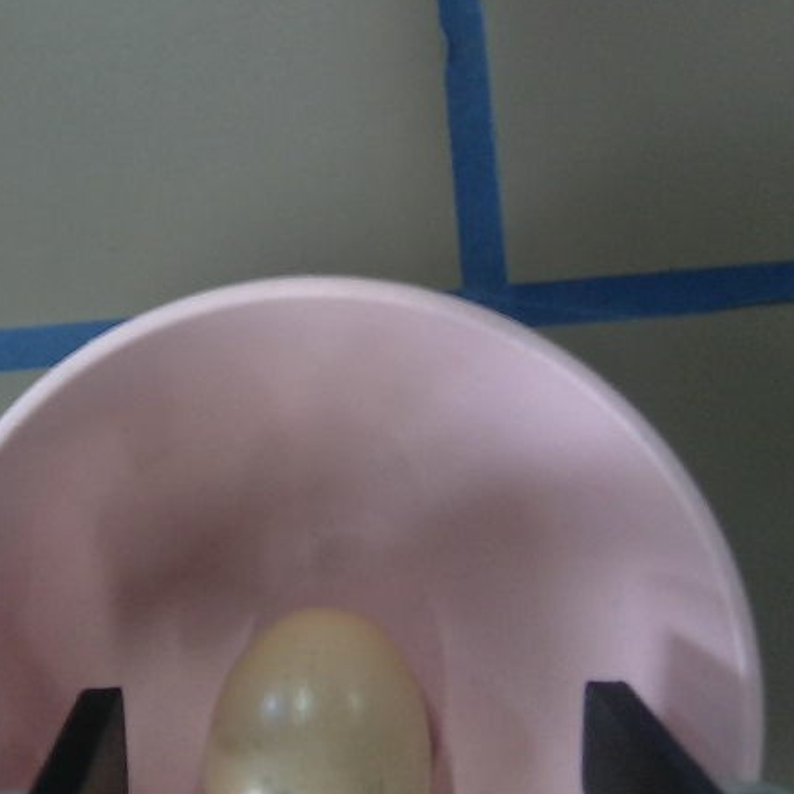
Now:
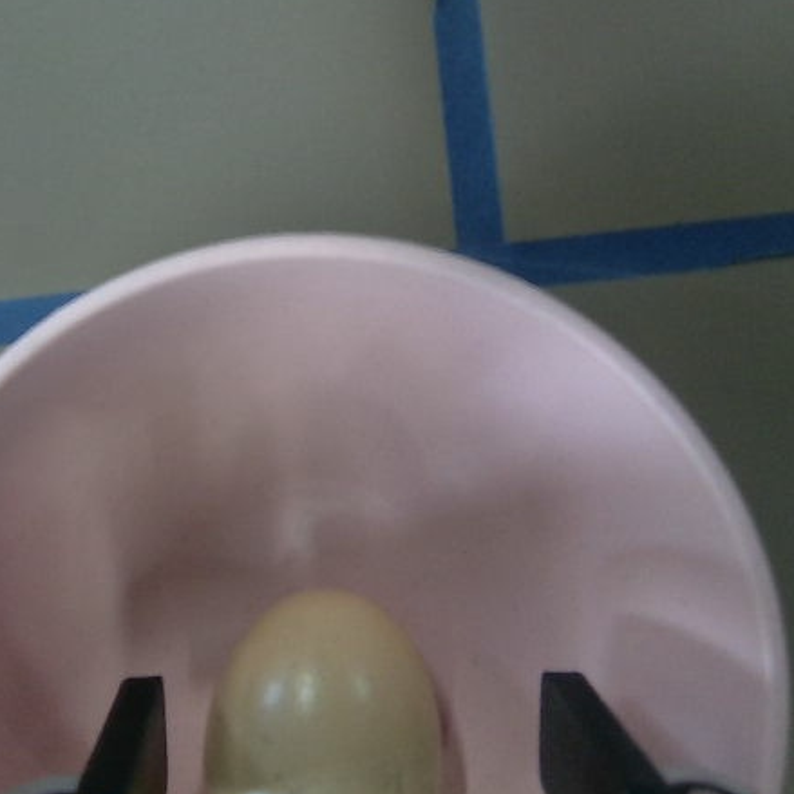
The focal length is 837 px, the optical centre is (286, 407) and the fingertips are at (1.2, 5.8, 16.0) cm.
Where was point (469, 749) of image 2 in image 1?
[458, 763]
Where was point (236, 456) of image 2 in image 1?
[244, 481]
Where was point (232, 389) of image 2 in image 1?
[248, 417]
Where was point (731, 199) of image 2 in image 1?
[721, 249]
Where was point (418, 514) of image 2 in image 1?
[421, 539]
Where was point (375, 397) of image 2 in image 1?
[383, 428]
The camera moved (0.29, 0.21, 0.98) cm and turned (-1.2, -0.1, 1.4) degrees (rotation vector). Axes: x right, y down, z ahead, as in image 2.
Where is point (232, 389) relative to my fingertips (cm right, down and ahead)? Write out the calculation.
Match in image 1: (248, 417)
Lens distortion: small
Corrected for the turn = (248, 417) rotated by (1.2, 0.1, -1.4) degrees = (250, 400)
Disparity in x = 250 - 232 = 18 px
Pixels from centre = 250 - 286 = -36 px
Depth = (focal length * move right - pixels from centre * move ahead) / disparity = (837 * 0.29 - (-36) * 0.98) / 18 = (242.73 - (-35.28)) / 18 = 278.01 / 18 = 15.4 cm
Right of the camera = (x - centre x) * depth / focal length = (232 - 286) * 15.4 / 837 = -1.0 cm
Down from the camera = (y - centre y) * depth / focal length = (389 - 407) * 15.4 / 837 = -0.3 cm
From the fingertips = (right, down, depth) - fingertips = (-1.0, -0.3, 15.4) - (1.2, 5.8, 16.0) = (-2.2, -6.1, -0.6) cm
Between the fingers? no
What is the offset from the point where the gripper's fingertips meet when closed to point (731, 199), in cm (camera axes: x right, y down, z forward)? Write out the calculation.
Match in image 1: (721, 249)
Lens distortion: small
Corrected for the turn = (721, 249) rotated by (1.2, 0.1, -1.4) degrees = (721, 220)
Disparity in y = 220 - 199 = 21 px
Pixels from centre = 220 - 407 = -187 px
Depth = (focal length * move down - pixels from centre * move ahead) / disparity = (837 * 0.21 - (-187) * 0.98) / 21 = (175.77 - (-183.26)) / 21 = 359.03 / 21 = 17.1 cm
Right of the camera = (x - centre x) * depth / focal length = (731 - 286) * 17.1 / 837 = 9.1 cm
Down from the camera = (y - centre y) * depth / focal length = (199 - 407) * 17.1 / 837 = -4.2 cm
From the fingertips = (right, down, depth) - fingertips = (9.1, -4.2, 17.1) - (1.2, 5.8, 16.0) = (7.9, -10.0, 1.1) cm
Between the fingers? no
